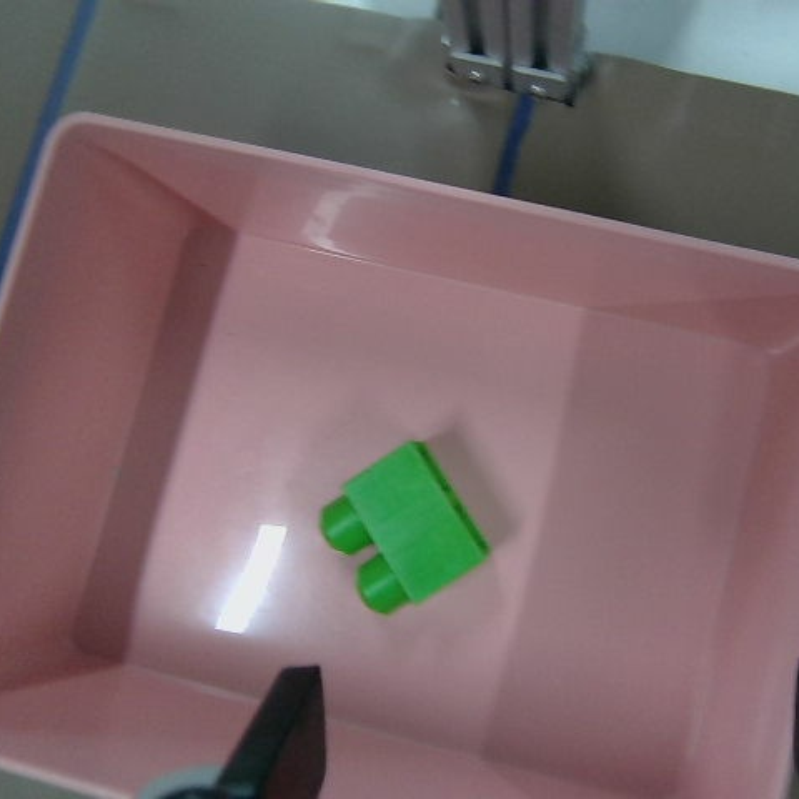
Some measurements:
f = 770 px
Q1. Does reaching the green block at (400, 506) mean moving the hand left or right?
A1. Confirmed: left.

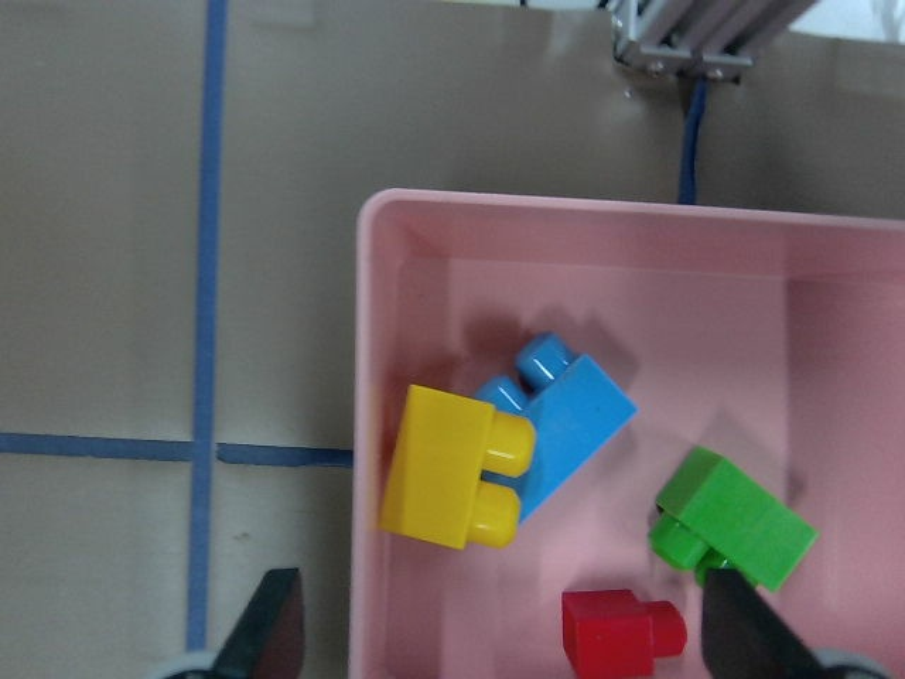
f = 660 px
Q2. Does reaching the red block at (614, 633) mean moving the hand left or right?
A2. Confirmed: right.

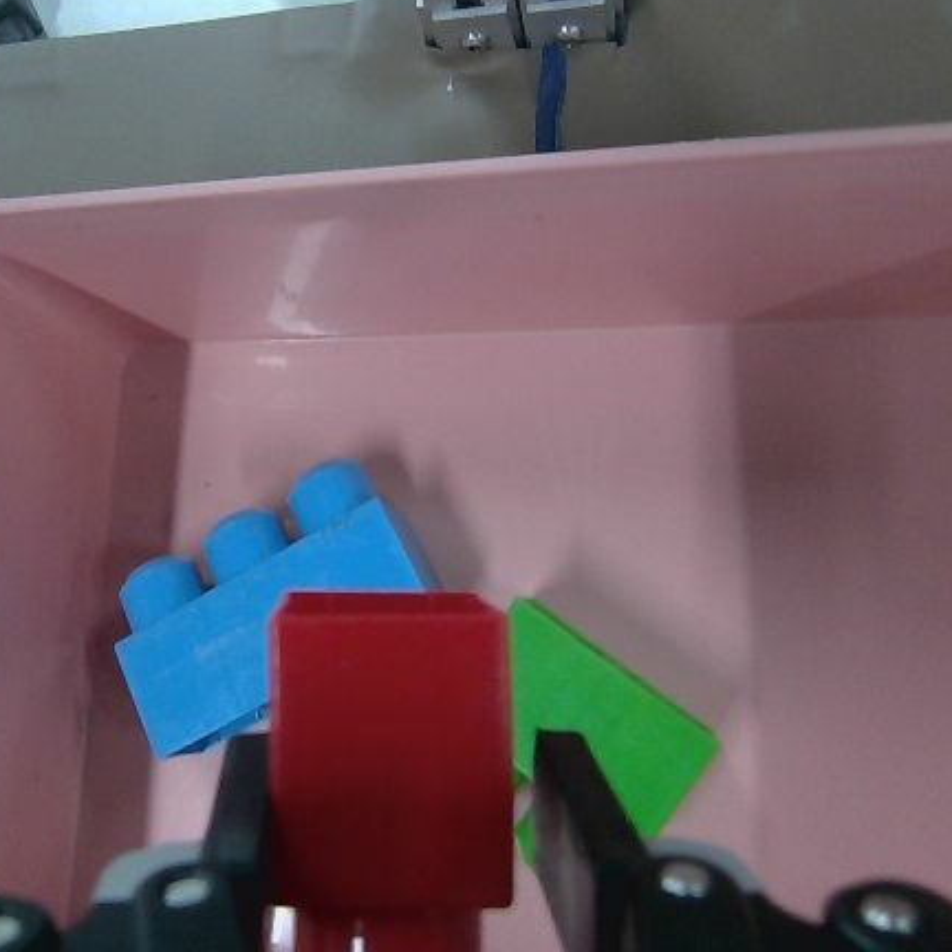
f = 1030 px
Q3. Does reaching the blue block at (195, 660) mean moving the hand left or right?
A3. Confirmed: left.

